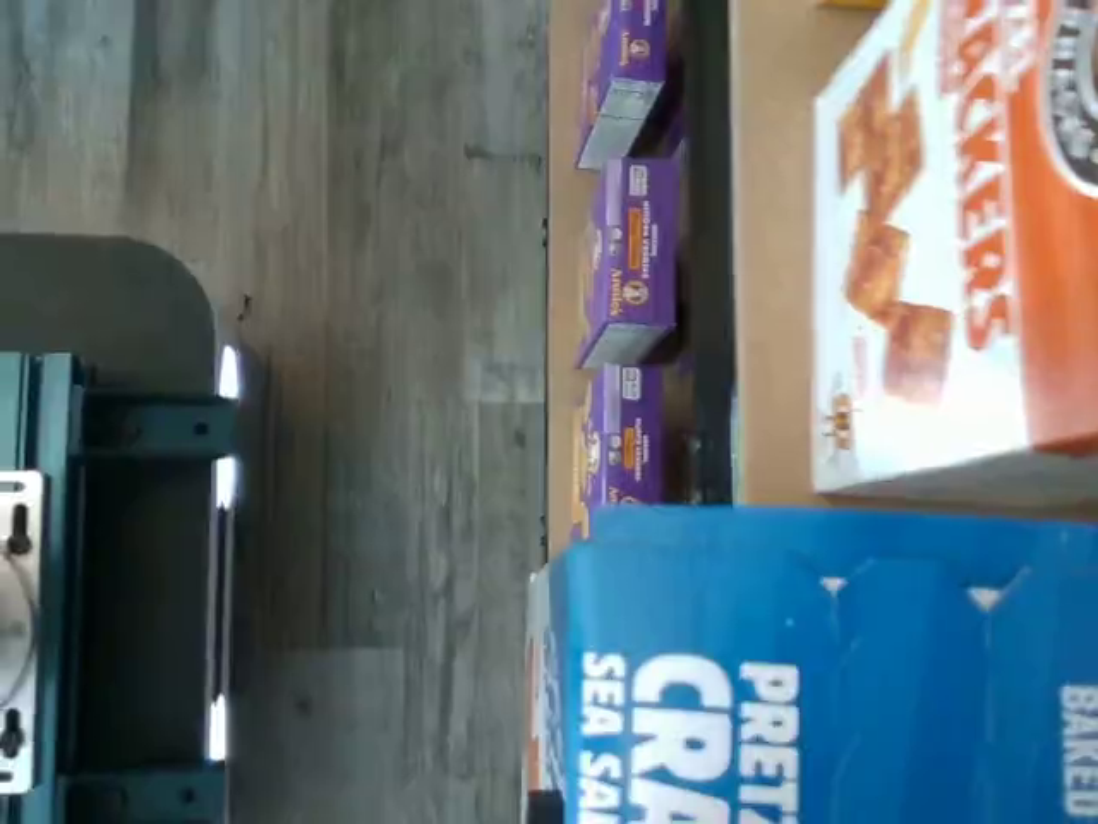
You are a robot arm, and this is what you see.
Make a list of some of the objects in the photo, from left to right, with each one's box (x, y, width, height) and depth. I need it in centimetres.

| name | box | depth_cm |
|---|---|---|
| purple snack box | [573, 366, 91, 173] | 80.6 |
| purple snack box | [576, 158, 103, 209] | 82.2 |
| purple snack box | [576, 0, 91, 168] | 85.0 |
| orange white cracker box | [811, 0, 287, 505] | 25.0 |

